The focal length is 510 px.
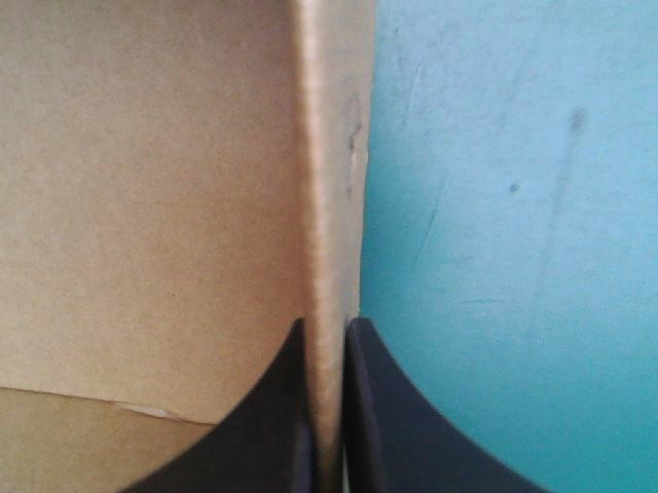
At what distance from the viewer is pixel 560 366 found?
0.25m

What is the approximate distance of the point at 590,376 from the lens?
0.25 m

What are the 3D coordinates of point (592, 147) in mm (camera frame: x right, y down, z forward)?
(116, -33, 225)

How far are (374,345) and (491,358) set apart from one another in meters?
0.17

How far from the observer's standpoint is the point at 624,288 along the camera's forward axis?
236 mm

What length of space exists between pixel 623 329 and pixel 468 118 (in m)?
0.12

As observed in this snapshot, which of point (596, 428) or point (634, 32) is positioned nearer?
point (634, 32)

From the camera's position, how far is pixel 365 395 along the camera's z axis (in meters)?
0.09

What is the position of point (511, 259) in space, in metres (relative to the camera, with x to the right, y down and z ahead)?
(0.086, 0.017, 0.238)

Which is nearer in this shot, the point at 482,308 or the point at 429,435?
the point at 429,435

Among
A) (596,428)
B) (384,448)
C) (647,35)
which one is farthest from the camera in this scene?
(596,428)

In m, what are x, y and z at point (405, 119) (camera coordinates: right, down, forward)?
(0.035, -0.047, 0.230)

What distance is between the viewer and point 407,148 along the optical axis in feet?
0.76

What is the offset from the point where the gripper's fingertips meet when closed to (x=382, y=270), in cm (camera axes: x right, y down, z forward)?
(2.5, -0.9, 12.2)

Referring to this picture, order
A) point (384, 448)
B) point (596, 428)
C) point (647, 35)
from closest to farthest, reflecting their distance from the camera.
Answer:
point (384, 448)
point (647, 35)
point (596, 428)

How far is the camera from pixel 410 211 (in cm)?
23.8

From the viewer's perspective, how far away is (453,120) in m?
0.23

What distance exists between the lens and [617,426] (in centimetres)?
25.0

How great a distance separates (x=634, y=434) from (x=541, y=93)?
0.17m

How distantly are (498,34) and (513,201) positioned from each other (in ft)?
0.24

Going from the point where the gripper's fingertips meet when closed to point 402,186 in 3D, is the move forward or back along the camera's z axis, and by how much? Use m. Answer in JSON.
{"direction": "forward", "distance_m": 0.113}

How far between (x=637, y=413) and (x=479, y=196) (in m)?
0.13

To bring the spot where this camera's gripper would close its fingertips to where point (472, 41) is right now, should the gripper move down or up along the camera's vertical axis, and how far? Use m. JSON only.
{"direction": "up", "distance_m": 0.110}

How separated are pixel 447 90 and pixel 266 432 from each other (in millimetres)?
186

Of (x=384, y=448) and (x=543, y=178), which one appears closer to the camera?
(x=384, y=448)

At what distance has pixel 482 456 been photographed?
0.226 ft

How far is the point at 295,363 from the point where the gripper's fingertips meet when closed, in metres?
0.03
